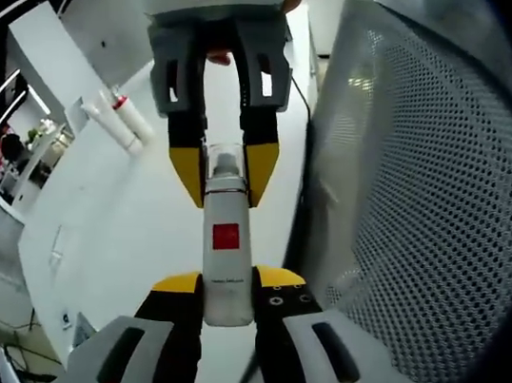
(1) versus the red label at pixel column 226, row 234, is the white tube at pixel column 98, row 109 farther or closer in camera depth?
Solution: Farther
(2) Left or right: which way does the red label travel to reach the white tube in this shot?
Solution: Left
(3) In this gripper camera view, is the red label narrow enough to fit between fingers that open to 1 inch?
Solution: Yes
(4) If the robot picked up the white tube and carried it over to the red label, would it move up or down in the image?
Solution: Down
